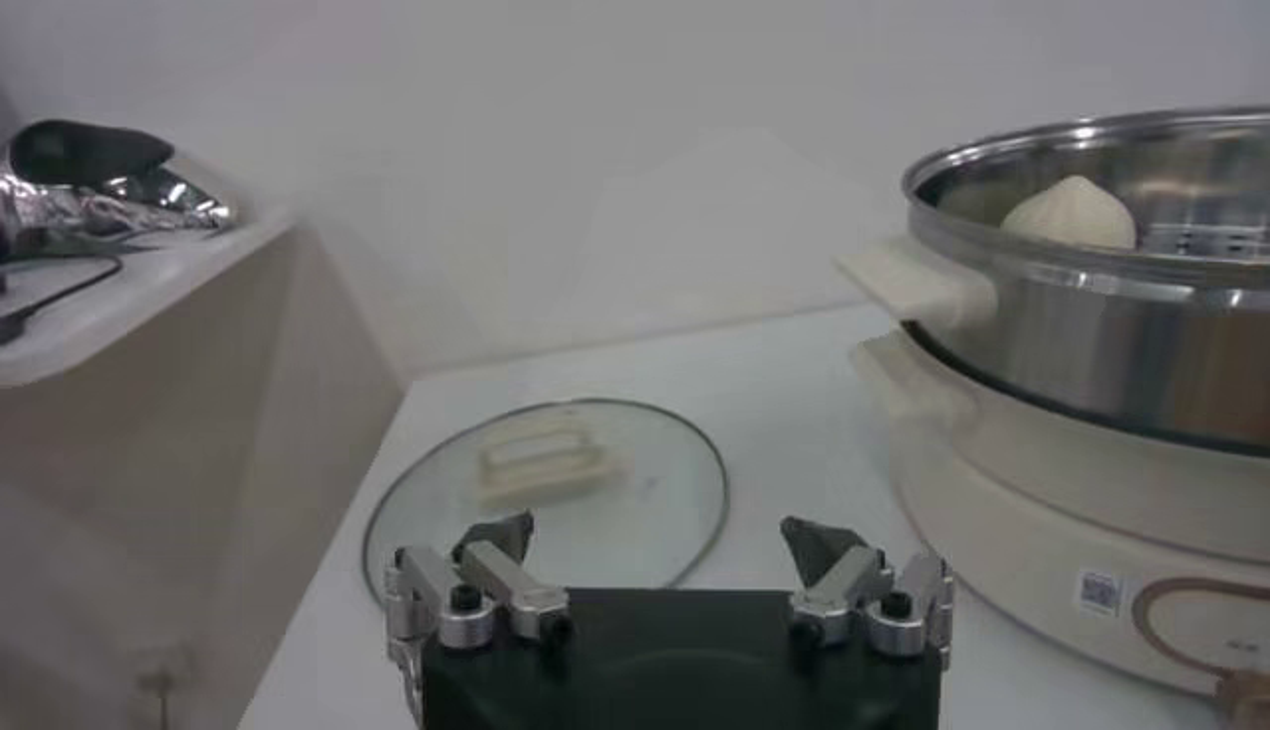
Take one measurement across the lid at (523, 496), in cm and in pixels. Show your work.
True span: about 28.0 cm
Endpoints: (380, 504), (727, 487)
Span in pixels = sqrt((727 - 380)^2 + (504 - 487)^2) = 347 px
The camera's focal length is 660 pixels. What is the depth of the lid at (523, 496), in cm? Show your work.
Depth = focal length * true span / span in pixels = 660 * 28.0 / 347 = 53.3 cm
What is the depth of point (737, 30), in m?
0.60
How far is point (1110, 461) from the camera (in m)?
0.27
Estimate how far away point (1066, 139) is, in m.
0.42
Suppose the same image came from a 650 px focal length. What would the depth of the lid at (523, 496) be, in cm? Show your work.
Depth = focal length * true span / span in pixels = 650 * 28.0 / 347 = 52.4 cm
